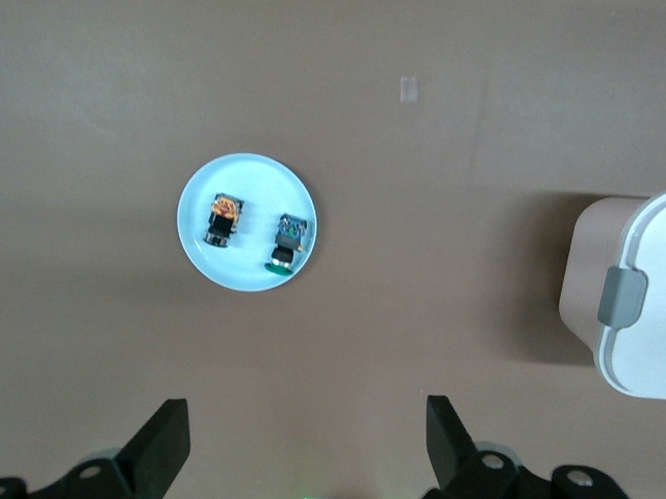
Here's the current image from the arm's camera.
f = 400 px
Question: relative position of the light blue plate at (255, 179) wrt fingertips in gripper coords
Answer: 98 millimetres left / 129 millimetres up / 387 millimetres forward.

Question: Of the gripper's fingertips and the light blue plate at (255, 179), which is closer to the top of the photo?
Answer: The light blue plate at (255, 179).

